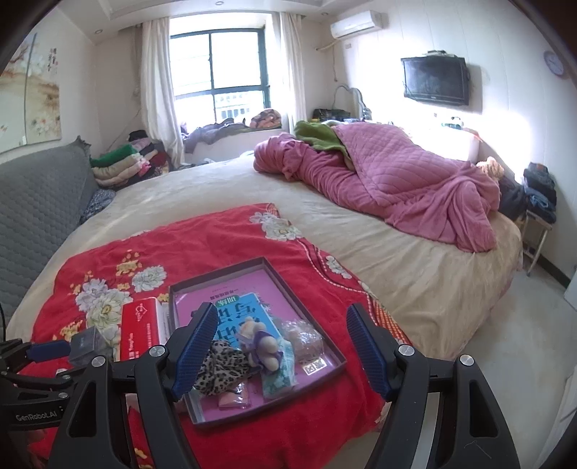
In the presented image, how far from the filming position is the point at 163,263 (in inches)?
21.91

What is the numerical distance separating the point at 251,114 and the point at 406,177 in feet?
10.370

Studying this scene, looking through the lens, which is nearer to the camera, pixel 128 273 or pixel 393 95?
pixel 128 273

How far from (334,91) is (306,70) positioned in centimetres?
57.5

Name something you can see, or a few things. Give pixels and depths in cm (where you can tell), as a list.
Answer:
- mint packet (280, 377): 24.0 cm
- shallow grey box tray (326, 346): 31.6 cm
- clear bag (303, 339)
- leopard-print cloth (220, 370): 25.5 cm
- pink quilt (390, 184): 69.2 cm
- red tissue pack (141, 332): 26.3 cm

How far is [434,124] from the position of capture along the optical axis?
4.667ft

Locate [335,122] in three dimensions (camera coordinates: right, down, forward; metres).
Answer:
(0.326, -0.785, 1.228)

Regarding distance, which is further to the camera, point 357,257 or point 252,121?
point 252,121

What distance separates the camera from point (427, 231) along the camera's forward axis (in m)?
0.580

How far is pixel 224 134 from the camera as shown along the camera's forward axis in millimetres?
2671

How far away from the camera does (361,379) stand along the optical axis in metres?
0.267

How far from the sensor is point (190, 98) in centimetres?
273.5

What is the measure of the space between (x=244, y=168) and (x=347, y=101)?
2.651 m

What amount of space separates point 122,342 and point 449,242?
2.709 ft

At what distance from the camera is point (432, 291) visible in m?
0.391

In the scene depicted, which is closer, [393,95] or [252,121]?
[393,95]

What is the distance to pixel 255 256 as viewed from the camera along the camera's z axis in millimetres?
548

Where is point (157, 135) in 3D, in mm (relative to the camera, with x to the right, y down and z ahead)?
(-1529, -1338, 2123)
